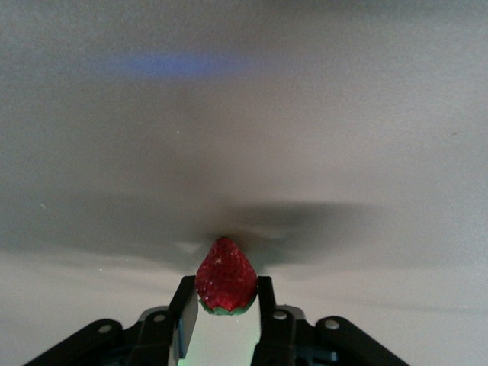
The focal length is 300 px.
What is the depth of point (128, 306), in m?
0.214
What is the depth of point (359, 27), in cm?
7.7
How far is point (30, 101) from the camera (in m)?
0.100
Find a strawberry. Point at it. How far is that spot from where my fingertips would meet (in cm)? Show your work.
Where the fingertips would meet: pixel (226, 291), depth ~ 16.4 cm
Strawberry: pixel (226, 280), depth ~ 13.6 cm
Ahead = object depth - fingertip depth = 13.6 - 16.4 = -2.8 cm
Right of the fingertips ~ 0.2 cm
Down from the fingertips ~ -1.5 cm
Straight-line distance = sqrt(ahead**2 + right**2 + down**2) = sqrt((-2.8)**2 + 0.2**2 + (-1.5)**2) = 3.2 cm
